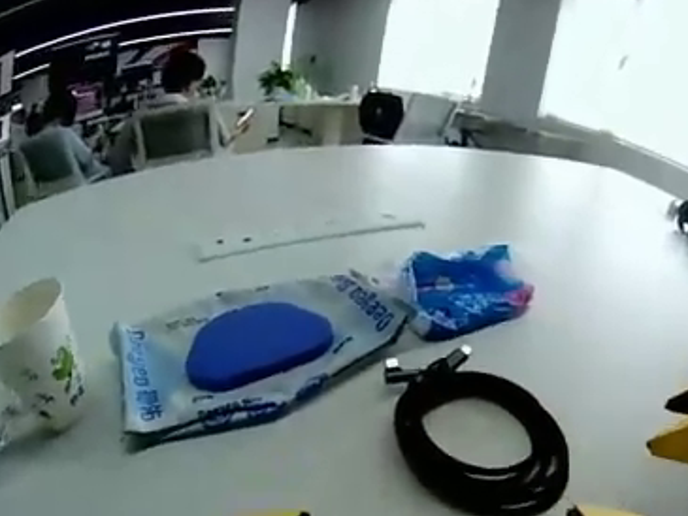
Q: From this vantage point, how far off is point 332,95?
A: ~5311 mm.
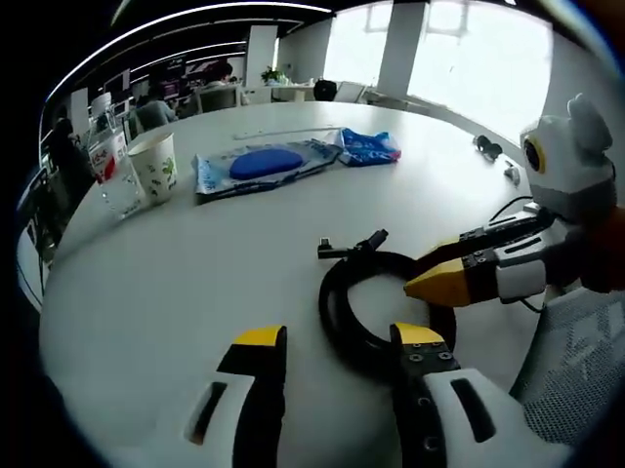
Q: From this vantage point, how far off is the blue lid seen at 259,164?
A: ~261 mm.
